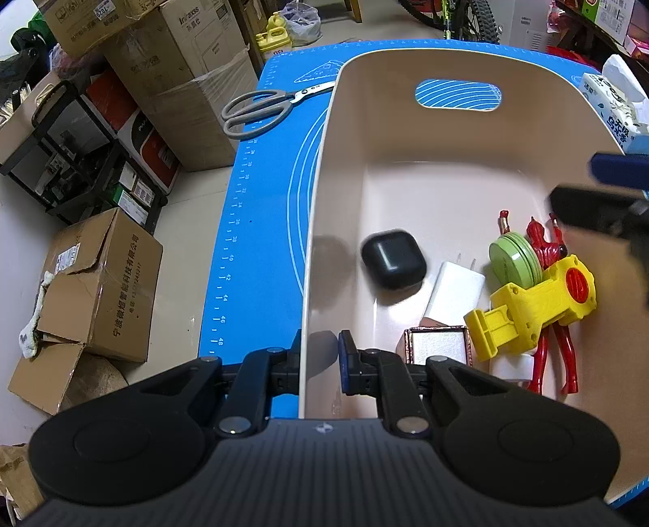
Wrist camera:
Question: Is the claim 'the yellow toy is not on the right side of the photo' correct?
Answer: no

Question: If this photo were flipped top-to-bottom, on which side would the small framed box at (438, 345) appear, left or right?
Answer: right

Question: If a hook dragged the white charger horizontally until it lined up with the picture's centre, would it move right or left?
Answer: left

